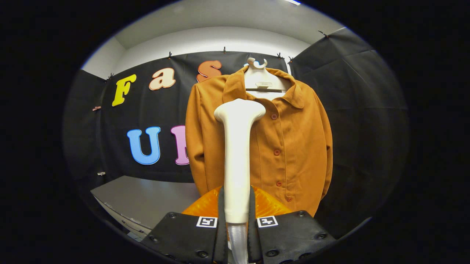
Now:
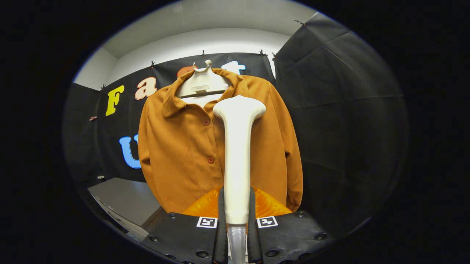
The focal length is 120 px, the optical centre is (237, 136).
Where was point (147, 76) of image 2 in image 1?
[163, 66]
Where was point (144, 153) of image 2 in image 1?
[197, 148]
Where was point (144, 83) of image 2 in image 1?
[161, 74]
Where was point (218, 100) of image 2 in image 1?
[282, 98]
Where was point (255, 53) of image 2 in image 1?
[273, 55]
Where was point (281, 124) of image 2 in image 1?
[323, 125]
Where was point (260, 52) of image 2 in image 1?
[278, 55]
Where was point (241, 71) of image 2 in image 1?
hidden
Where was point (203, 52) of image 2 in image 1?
[224, 48]
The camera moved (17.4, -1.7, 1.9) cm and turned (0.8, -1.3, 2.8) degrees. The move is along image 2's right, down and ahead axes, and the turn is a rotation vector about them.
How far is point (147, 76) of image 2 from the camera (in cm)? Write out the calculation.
In image 1: (163, 66)
Lens distortion: too large to triangulate
Depth ≈ 72.6 cm
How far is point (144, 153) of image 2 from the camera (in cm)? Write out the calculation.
In image 1: (197, 148)
Lens distortion: too large to triangulate
Depth ≈ 26.6 cm
